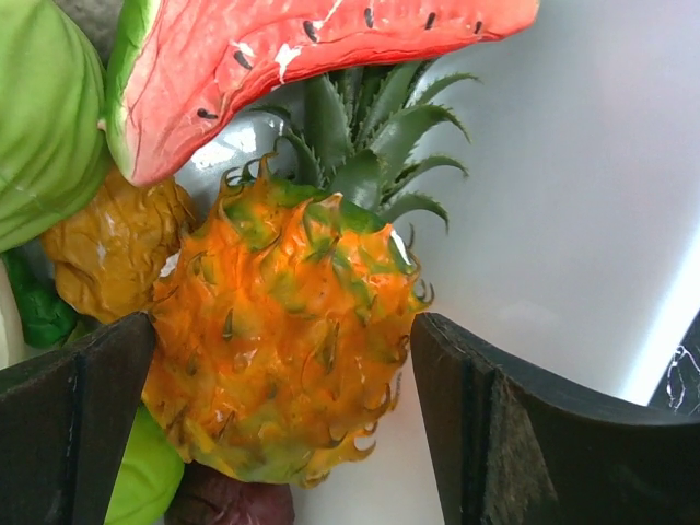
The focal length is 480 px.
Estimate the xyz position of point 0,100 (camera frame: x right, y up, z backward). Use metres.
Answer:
(-0.077, 0.036, -0.098)

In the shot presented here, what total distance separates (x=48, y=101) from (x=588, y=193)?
0.484ft

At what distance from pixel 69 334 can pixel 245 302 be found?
0.100 metres

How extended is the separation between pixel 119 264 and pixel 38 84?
0.070 m

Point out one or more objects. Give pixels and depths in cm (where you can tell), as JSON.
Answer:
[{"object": "pineapple", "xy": [303, 273], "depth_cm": 12.9}, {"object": "watermelon slice", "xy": [280, 54]}]

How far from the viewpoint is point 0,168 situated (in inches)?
4.10

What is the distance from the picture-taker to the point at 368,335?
138 mm

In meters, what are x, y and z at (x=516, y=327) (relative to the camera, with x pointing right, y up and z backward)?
(0.050, -0.020, -0.148)

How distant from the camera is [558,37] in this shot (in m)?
0.165

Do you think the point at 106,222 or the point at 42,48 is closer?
the point at 42,48

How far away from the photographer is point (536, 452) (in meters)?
0.076

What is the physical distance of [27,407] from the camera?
7.5 cm

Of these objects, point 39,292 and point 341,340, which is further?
point 39,292

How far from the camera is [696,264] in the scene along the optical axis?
4.80 inches

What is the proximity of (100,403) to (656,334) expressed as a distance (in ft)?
0.441

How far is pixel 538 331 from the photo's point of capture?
14.2cm

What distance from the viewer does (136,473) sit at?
0.158 metres
